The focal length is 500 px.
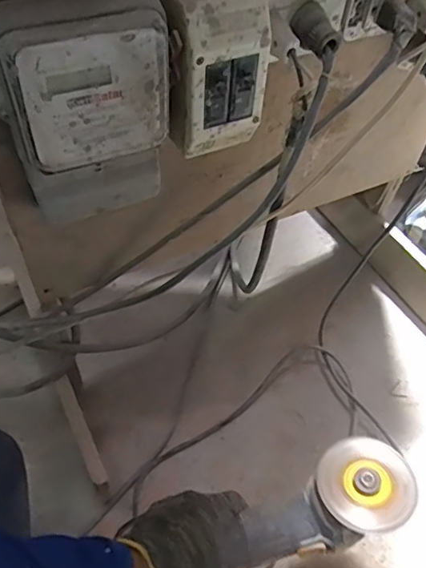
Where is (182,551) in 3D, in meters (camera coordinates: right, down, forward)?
(-0.028, 0.251, 0.480)

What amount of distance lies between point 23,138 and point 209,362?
52.9 centimetres

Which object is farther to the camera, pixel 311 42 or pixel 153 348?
pixel 153 348

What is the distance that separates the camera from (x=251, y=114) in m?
0.42

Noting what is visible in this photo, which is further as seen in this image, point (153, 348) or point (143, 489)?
point (153, 348)

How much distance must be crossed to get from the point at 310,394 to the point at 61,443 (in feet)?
1.28

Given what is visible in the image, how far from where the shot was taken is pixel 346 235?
0.96 meters

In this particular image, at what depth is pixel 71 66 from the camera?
0.34 metres

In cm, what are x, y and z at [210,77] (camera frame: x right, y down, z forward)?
(-0.2, -15.8, 37.8)

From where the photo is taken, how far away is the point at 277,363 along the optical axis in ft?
2.59

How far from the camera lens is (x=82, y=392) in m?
0.80

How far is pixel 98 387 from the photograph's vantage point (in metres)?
0.81

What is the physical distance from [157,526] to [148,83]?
420mm

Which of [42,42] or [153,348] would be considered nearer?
[42,42]

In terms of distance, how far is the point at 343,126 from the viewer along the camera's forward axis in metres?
0.61

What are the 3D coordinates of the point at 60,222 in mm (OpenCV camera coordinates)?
(-144, -59, 478)

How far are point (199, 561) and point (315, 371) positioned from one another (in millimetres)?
387

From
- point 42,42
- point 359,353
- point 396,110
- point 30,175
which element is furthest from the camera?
point 359,353

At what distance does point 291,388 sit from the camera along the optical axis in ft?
2.62

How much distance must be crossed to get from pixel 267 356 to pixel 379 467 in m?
0.28

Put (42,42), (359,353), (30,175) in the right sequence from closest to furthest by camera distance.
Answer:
(42,42) < (30,175) < (359,353)

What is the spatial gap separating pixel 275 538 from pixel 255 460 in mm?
210

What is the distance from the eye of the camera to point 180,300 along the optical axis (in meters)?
0.85
